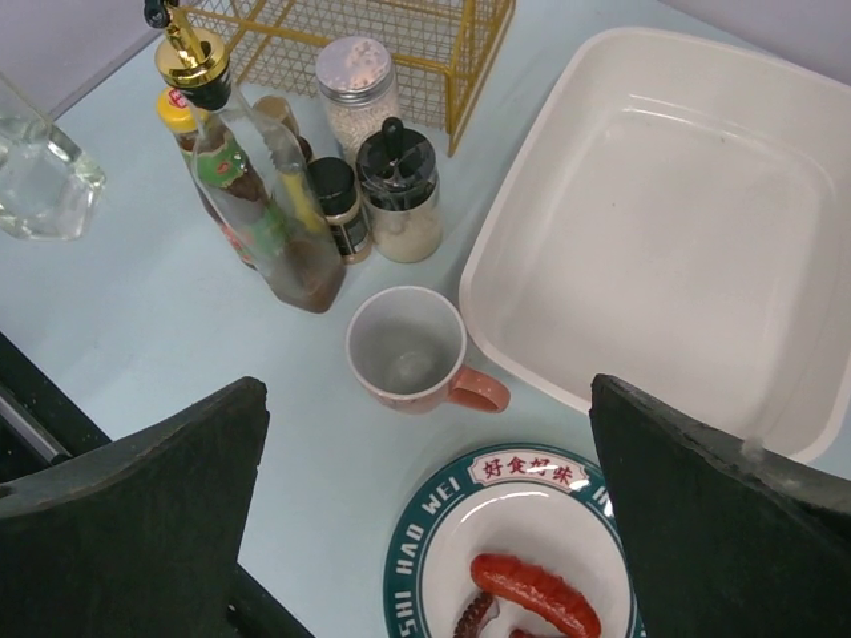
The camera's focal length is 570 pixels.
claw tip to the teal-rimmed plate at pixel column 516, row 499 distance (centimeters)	31.2
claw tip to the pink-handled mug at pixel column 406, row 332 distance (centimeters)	29.4
